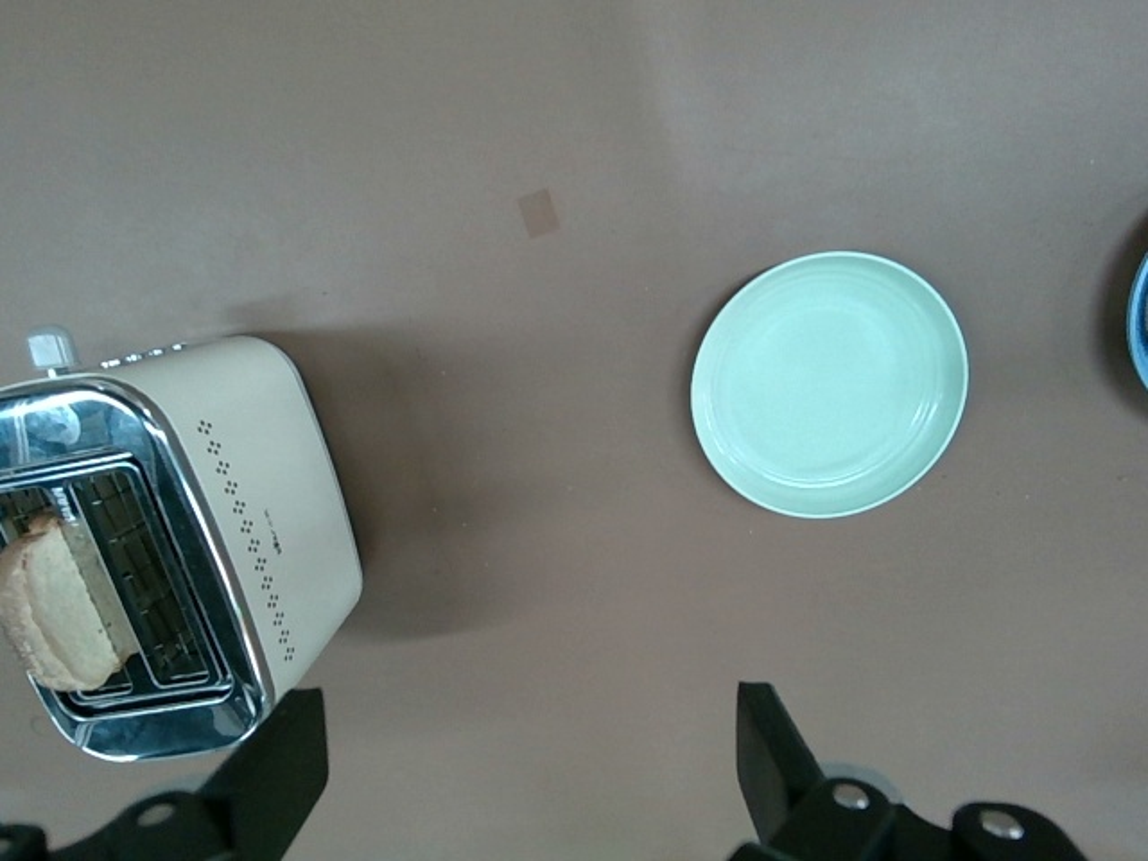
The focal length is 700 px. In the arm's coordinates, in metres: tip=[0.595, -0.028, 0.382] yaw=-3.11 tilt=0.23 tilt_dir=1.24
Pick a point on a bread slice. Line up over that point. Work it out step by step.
Bread slice: at (61, 614)
Spot straight below the gripper: (606, 369)
Gap right in the picture ~ -0.298 m
Gap up in the picture ~ -0.096 m
Picture right, in the arm's axes = (cos(yaw), sin(yaw)) = (cos(-3.11), sin(-3.11)) = (-1.000, -0.032)
Picture up, in the arm's axes = (-sin(yaw), cos(yaw)) = (0.032, -1.000)
Move = gap right * picture right + gap up * picture up = -0.298 * (-1.000, -0.032) + (-0.096) * (0.032, -1.000) = (0.295, 0.106) m
Target = tip + move = (0.595, -0.028) + (0.295, 0.106) = (0.890, 0.078) m
Length of the move = sqrt(0.295**2 + 0.106**2) = 0.313 m
Lined up already (within 0.02 m)? 0.313 >= 0.02, so no
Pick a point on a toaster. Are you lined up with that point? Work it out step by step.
Toaster: at (182, 452)
Spot straight below the gripper: (606, 369)
Gap right in the picture ~ -0.233 m
Gap up in the picture ~ -0.011 m
Picture right, in the arm's axes = (cos(yaw), sin(yaw)) = (cos(-3.11), sin(-3.11)) = (-1.000, -0.032)
Picture up, in the arm's axes = (-sin(yaw), cos(yaw)) = (0.032, -1.000)
Move = gap right * picture right + gap up * picture up = -0.233 * (-1.000, -0.032) + (-0.011) * (0.032, -1.000) = (0.233, 0.018) m
Target = tip + move = (0.595, -0.028) + (0.233, 0.018) = (0.828, -0.010) m
Length of the move = sqrt(0.233**2 + 0.018**2) = 0.234 m
Lined up (within 0.02 m)? 0.234 >= 0.02, so no
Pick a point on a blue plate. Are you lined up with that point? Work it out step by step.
Blue plate: at (831, 386)
Spot straight below the gripper: (606, 369)
Gap right in the picture ~ 0.170 m
Gap up in the picture ~ -0.012 m
Picture right, in the arm's axes = (cos(yaw), sin(yaw)) = (cos(-3.11), sin(-3.11)) = (-1.000, -0.032)
Picture up, in the arm's axes = (-sin(yaw), cos(yaw)) = (0.032, -1.000)
Move = gap right * picture right + gap up * picture up = 0.170 * (-1.000, -0.032) + (-0.012) * (0.032, -1.000) = (-0.170, 0.007) m
Target = tip + move = (0.595, -0.028) + (-0.170, 0.007) = (0.425, -0.021) m
Length of the move = sqrt((-0.170)**2 + 0.007**2) = 0.170 m
Lined up (within 0.02 m)? 0.170 >= 0.02, so no
